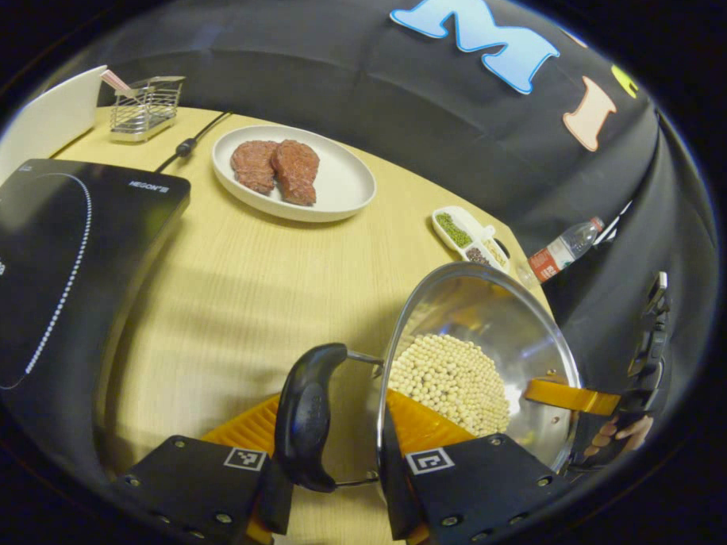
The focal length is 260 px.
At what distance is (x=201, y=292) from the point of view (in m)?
0.164

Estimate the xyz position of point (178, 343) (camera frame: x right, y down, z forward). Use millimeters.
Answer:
(-124, 55, 133)

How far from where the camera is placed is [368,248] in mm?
292

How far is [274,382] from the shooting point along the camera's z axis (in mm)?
153

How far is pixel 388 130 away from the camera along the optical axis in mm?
470

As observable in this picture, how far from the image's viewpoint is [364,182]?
33.7 centimetres

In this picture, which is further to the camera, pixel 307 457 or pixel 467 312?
pixel 467 312

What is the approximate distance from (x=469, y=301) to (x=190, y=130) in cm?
48.5

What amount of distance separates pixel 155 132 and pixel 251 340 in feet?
1.253

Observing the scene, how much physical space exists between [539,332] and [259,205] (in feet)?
1.143

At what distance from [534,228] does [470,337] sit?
0.741 metres

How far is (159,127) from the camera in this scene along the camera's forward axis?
22.6 centimetres

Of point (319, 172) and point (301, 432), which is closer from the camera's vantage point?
point (301, 432)

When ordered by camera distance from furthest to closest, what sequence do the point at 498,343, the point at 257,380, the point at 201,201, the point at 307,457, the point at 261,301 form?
the point at 498,343, the point at 201,201, the point at 261,301, the point at 257,380, the point at 307,457

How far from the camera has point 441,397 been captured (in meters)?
0.191

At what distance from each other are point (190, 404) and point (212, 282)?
4.23 inches

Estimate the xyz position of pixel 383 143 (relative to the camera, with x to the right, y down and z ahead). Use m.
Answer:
(0.051, -0.325, 0.499)

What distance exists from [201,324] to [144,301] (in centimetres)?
5.1

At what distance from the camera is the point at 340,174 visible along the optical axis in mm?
346

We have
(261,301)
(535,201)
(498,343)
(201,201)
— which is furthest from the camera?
(535,201)

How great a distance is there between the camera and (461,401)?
197mm

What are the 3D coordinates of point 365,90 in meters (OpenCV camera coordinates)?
(0.015, -0.414, 0.384)

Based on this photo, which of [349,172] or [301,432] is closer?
[301,432]
